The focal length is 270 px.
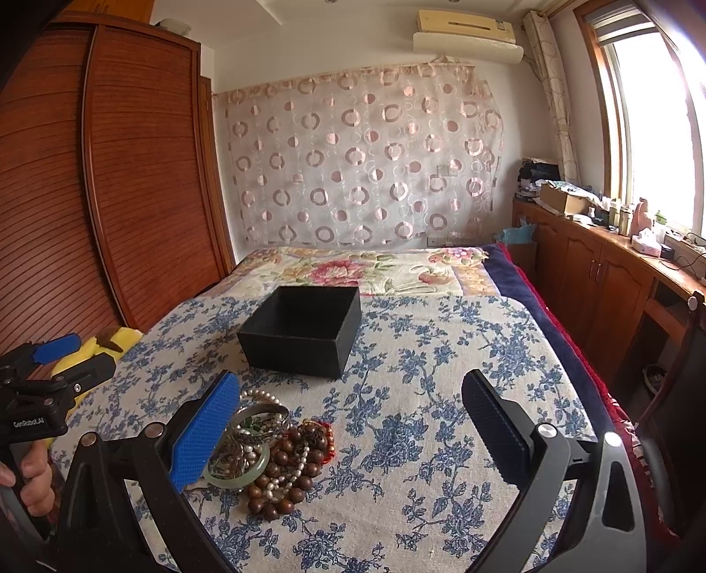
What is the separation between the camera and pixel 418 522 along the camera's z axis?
149mm

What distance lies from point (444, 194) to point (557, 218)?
0.93 meters

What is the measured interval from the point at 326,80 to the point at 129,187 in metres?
1.70

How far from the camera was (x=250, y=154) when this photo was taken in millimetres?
1966

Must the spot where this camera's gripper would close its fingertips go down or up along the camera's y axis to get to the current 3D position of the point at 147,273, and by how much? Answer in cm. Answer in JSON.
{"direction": "up", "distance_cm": 13.3}

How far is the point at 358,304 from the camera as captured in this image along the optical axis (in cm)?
37.5

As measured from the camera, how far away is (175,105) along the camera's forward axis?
0.85m

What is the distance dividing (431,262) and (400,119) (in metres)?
1.25

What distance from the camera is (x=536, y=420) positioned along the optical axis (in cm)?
20.9

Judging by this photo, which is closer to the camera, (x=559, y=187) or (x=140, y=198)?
(x=140, y=198)

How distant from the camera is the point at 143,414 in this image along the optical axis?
24.8cm

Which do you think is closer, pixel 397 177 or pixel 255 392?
pixel 255 392

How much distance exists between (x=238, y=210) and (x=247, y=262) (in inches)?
41.16

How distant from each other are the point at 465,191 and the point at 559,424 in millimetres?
2066

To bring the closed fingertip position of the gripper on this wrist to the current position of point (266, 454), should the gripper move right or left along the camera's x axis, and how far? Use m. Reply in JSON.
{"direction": "left", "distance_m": 0.074}

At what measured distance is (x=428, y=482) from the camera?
0.18 m

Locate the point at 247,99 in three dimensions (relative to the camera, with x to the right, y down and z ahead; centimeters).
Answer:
(-88.4, -167.9, 173.0)

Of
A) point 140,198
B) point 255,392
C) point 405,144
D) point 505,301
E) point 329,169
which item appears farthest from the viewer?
point 329,169

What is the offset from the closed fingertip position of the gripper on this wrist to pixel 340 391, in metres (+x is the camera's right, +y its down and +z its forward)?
(-0.013, 0.068, 0.159)

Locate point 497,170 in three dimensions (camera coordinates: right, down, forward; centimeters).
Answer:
(116.9, -101.3, 177.3)

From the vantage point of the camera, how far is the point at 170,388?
295 mm

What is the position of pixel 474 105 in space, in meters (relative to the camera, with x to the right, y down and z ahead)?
(0.948, -1.491, 1.553)

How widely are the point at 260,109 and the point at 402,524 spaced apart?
8.222 ft

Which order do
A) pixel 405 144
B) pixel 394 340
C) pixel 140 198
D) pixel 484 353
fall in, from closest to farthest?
pixel 484 353 → pixel 394 340 → pixel 140 198 → pixel 405 144

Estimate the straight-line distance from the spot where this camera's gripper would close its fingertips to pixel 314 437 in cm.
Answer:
12.8

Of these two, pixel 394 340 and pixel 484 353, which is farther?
pixel 394 340

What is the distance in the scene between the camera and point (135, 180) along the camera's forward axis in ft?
2.46
